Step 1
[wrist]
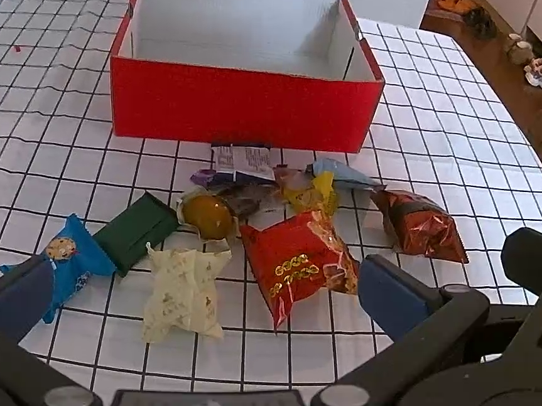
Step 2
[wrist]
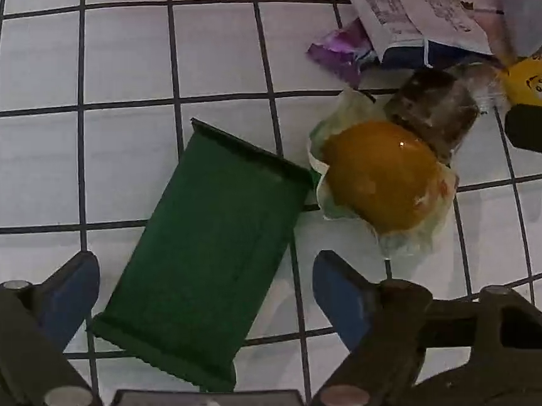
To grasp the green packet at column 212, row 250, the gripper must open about 4.8 cm.
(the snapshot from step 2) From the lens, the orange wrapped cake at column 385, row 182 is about 15.4 cm away.
